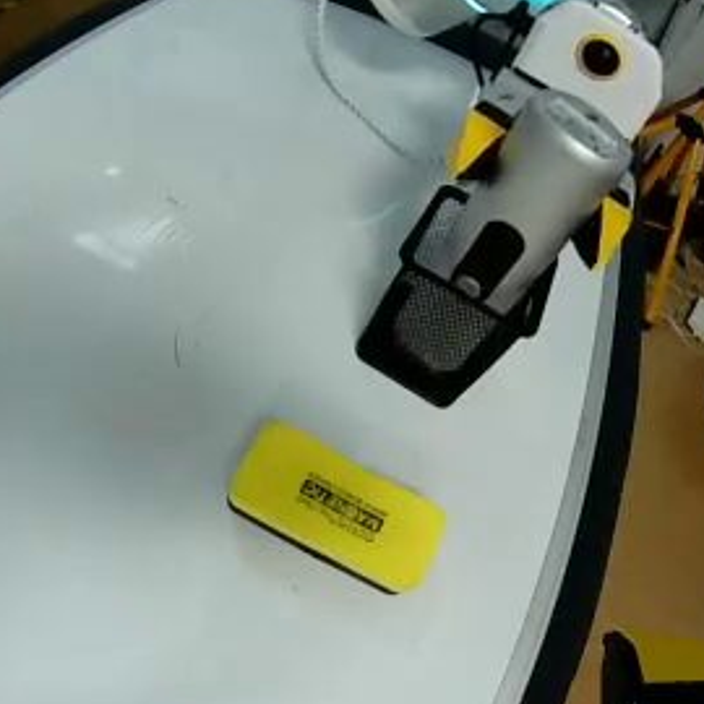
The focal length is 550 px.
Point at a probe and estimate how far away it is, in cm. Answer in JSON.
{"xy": [554, 181], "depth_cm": 18.3}
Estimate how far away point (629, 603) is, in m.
1.152
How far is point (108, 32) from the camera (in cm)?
46.9
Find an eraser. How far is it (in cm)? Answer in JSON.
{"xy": [337, 507], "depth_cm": 27.4}
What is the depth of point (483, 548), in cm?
30.3
